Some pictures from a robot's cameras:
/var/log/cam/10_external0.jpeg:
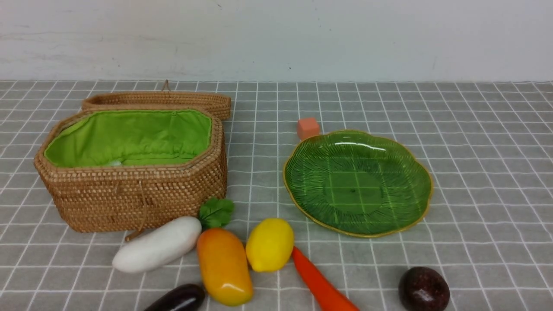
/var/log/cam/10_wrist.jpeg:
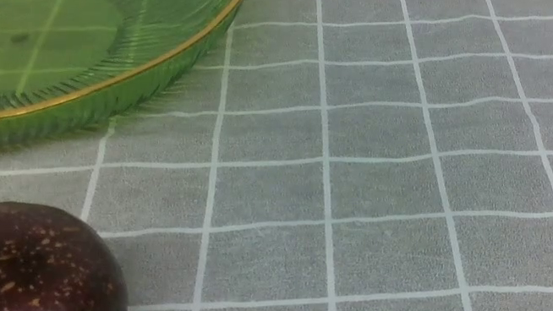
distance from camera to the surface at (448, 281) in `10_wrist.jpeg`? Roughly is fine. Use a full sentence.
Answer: The surface at (448, 281) in `10_wrist.jpeg` appears at a camera distance of 11 in.
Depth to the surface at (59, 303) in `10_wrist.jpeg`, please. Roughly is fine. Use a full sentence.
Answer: Seen from the camera, the surface at (59, 303) in `10_wrist.jpeg` lies at a depth of 9 in.
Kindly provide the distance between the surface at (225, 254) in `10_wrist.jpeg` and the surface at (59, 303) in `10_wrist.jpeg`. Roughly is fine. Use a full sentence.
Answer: The distance from the surface at (225, 254) in `10_wrist.jpeg` to the surface at (59, 303) in `10_wrist.jpeg` is 3 in.
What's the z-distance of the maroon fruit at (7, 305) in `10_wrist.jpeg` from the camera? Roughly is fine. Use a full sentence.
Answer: The camera sees the maroon fruit at (7, 305) in `10_wrist.jpeg` at a depth of 9 in.
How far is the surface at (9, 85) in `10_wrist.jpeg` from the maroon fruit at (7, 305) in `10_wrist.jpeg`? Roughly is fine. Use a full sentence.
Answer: Measured point to point, the surface at (9, 85) in `10_wrist.jpeg` and the maroon fruit at (7, 305) in `10_wrist.jpeg` are 8 in apart.
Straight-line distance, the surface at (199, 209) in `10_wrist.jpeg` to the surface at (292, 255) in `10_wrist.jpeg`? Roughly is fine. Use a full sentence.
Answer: distance from the surface at (199, 209) in `10_wrist.jpeg` to the surface at (292, 255) in `10_wrist.jpeg` is roughly 2 in
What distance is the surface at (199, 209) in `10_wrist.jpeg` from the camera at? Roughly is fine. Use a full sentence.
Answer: Looking through the camera, the surface at (199, 209) in `10_wrist.jpeg` is about 13 in away.
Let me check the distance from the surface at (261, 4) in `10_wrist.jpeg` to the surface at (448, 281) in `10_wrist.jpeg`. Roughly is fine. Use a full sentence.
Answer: The actual distance between the surface at (261, 4) in `10_wrist.jpeg` and the surface at (448, 281) in `10_wrist.jpeg` is close to 9 in.
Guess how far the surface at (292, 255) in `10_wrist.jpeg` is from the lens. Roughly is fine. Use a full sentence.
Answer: From the lens, the surface at (292, 255) in `10_wrist.jpeg` is about 12 in away.
